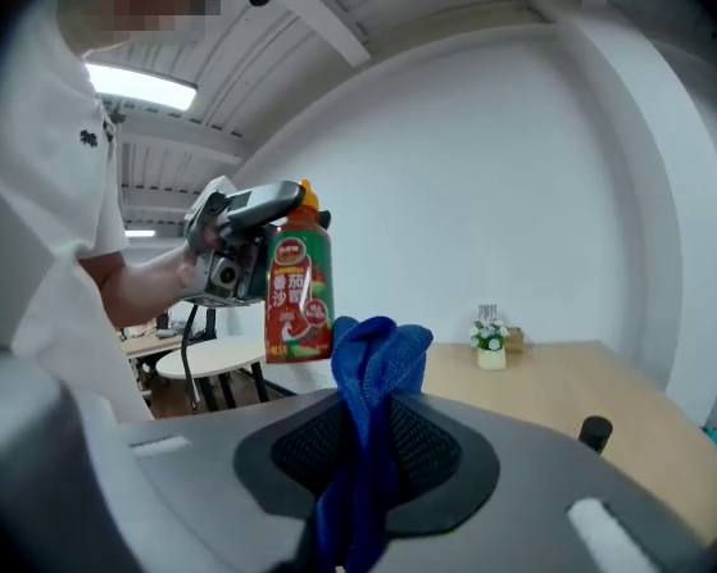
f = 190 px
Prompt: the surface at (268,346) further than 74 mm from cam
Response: Yes

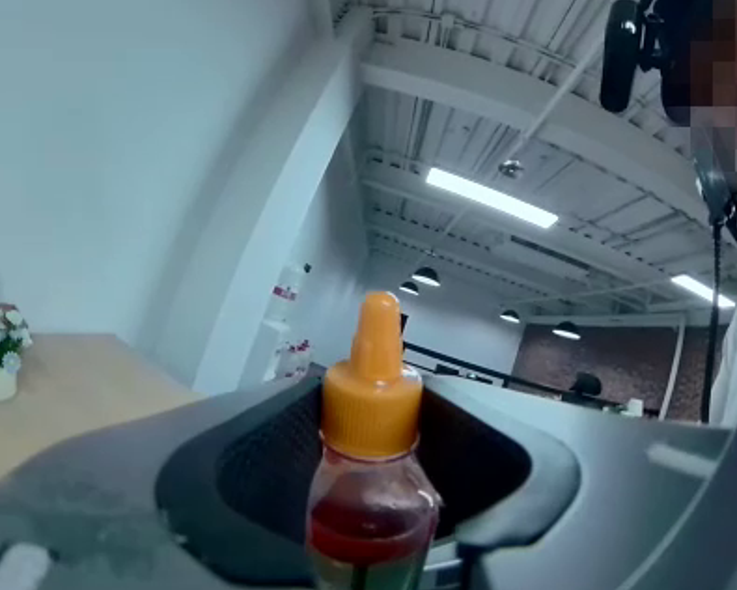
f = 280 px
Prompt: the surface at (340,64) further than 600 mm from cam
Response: Yes

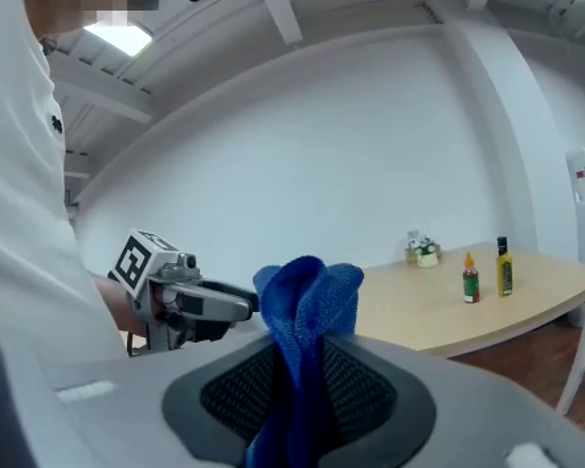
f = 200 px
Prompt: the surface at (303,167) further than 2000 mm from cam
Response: No

